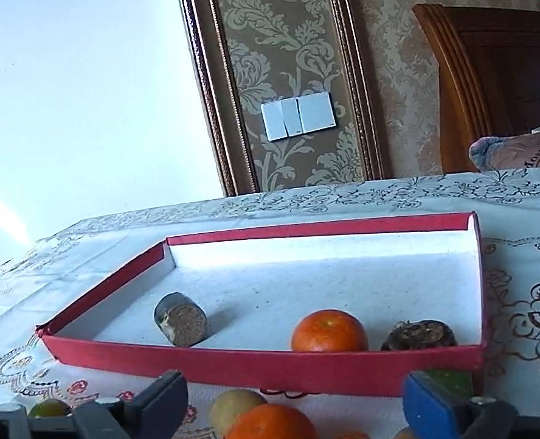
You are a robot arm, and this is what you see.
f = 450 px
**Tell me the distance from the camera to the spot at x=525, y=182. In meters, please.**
The spot at x=525, y=182 lies at roughly 0.522 m from the camera.

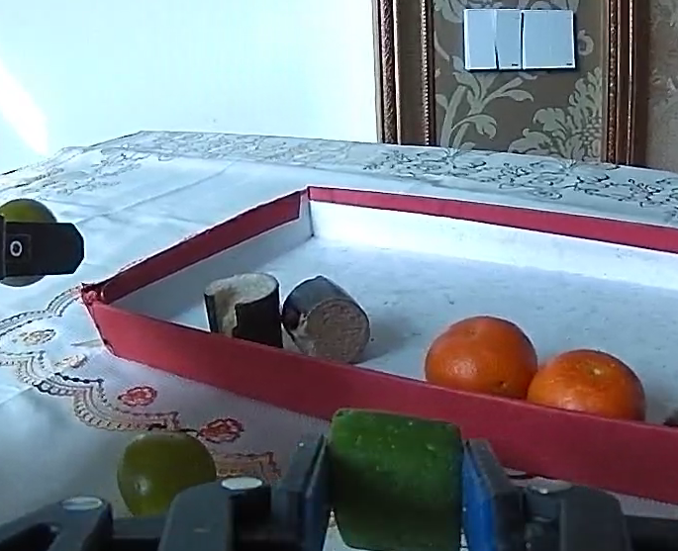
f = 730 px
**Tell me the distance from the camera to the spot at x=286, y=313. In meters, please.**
The spot at x=286, y=313 lies at roughly 0.338 m from the camera.

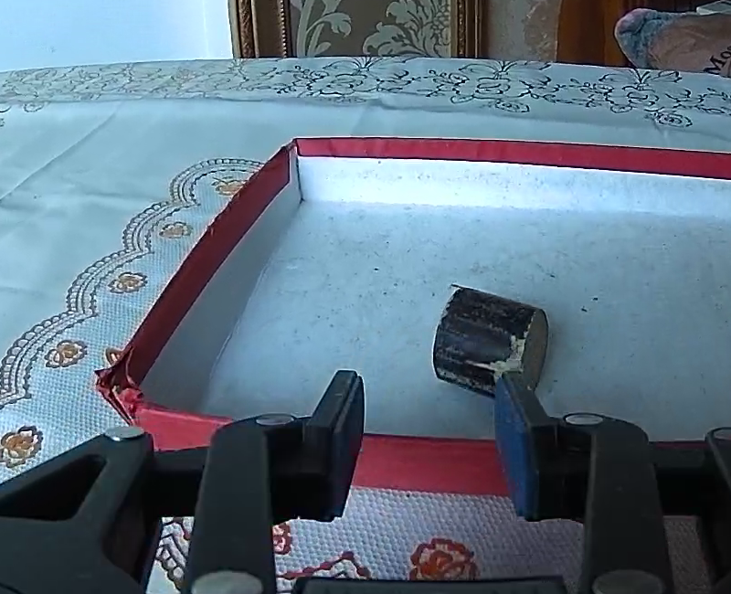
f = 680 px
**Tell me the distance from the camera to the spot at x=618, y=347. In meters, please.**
The spot at x=618, y=347 lies at roughly 0.248 m from the camera.

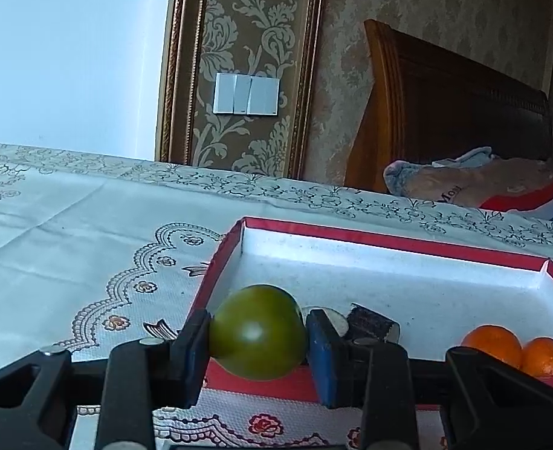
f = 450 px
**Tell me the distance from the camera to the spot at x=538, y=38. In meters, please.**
The spot at x=538, y=38 lies at roughly 2.176 m from the camera.

